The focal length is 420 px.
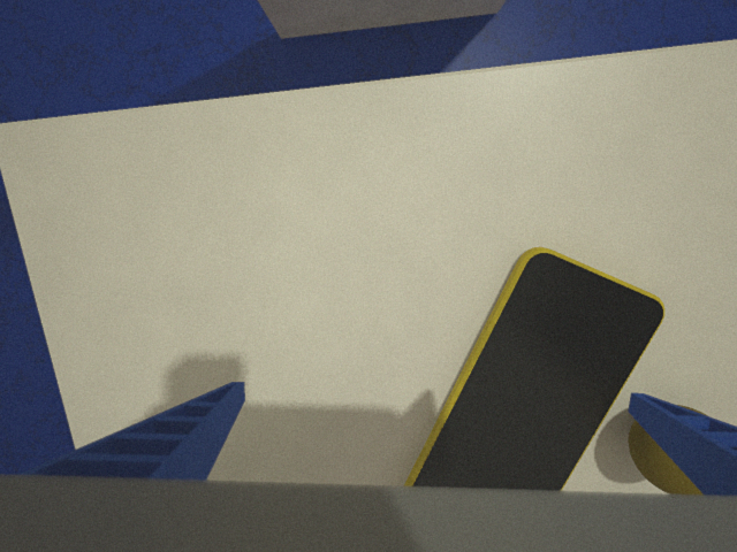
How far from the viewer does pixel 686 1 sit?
100.2cm

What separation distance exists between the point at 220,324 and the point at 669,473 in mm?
225

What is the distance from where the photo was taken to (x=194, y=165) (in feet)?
0.664

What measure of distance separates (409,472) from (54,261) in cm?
21.7

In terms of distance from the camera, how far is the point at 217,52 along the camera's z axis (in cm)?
103.9

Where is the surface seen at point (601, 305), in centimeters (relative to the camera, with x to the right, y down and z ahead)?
(11.4, 1.4, 20.5)

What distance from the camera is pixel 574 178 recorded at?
0.660 feet

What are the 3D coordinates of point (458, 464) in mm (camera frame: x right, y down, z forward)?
(48, 100, 223)

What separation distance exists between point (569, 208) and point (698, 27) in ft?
3.969

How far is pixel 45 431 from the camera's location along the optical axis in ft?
4.114

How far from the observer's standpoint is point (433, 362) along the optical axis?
0.725 ft

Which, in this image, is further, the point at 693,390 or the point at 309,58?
the point at 309,58

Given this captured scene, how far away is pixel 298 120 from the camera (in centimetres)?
19.8

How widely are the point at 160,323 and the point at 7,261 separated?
4.220 feet

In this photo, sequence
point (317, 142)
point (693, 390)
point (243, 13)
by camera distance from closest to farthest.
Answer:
point (317, 142)
point (693, 390)
point (243, 13)

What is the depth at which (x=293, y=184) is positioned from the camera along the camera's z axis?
0.204 m

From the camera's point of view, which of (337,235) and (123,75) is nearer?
(337,235)
